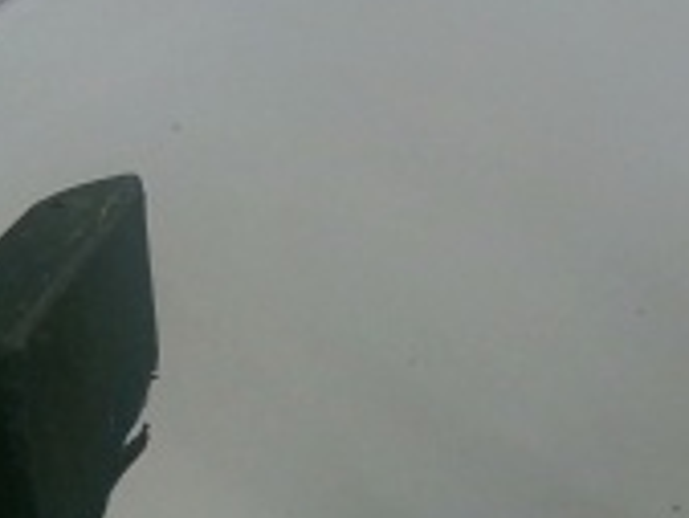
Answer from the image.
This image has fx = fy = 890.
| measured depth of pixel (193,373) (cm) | 19.6 |
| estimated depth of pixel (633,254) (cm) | 20.3 |
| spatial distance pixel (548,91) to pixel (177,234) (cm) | 10.5 |
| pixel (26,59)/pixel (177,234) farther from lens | pixel (26,59) |
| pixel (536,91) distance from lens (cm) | 23.8 |
